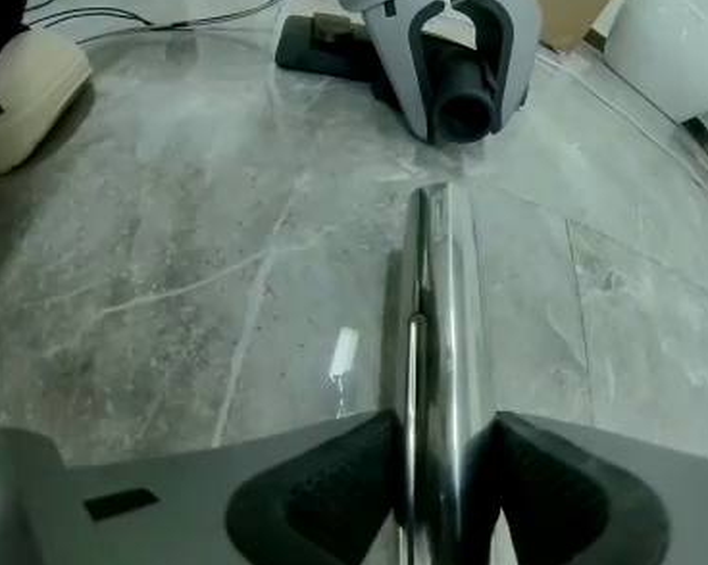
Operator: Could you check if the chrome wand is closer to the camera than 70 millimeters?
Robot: No.
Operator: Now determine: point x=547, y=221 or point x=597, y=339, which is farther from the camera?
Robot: It would be point x=547, y=221.
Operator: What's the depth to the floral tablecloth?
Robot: This photo doesn't show any floral tablecloth.
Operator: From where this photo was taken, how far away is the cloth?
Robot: I'd need a view that shows the cloth, and this one doesn't.
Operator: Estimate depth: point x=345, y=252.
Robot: Roughly 150 millimeters from the viewpoint.
